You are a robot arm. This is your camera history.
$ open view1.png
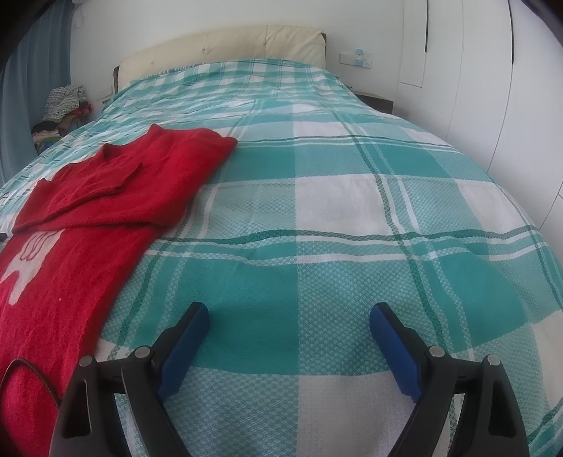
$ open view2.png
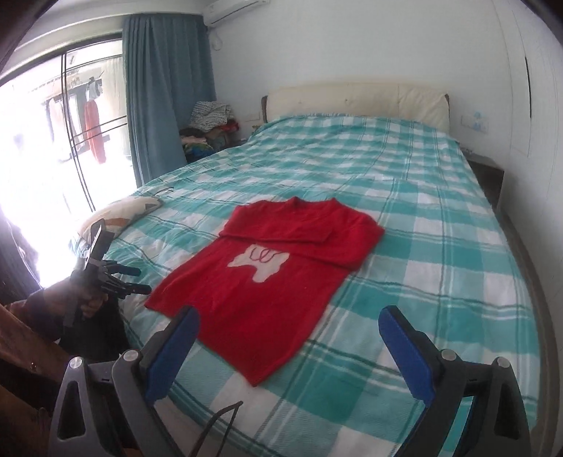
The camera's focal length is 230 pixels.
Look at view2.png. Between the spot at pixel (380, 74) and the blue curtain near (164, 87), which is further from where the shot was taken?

the blue curtain near (164, 87)

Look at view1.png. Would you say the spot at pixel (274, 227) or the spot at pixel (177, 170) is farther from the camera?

the spot at pixel (177, 170)

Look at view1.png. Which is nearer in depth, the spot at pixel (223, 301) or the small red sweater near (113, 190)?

the spot at pixel (223, 301)

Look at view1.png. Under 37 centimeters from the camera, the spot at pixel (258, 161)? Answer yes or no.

yes

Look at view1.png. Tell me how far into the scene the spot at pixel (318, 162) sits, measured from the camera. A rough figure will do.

23 centimeters

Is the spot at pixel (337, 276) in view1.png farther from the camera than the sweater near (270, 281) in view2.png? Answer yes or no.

no

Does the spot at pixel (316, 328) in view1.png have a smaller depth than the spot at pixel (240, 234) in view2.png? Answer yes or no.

yes

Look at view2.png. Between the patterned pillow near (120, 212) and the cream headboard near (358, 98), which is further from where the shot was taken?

the cream headboard

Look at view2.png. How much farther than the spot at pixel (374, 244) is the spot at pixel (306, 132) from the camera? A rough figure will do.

117 centimeters

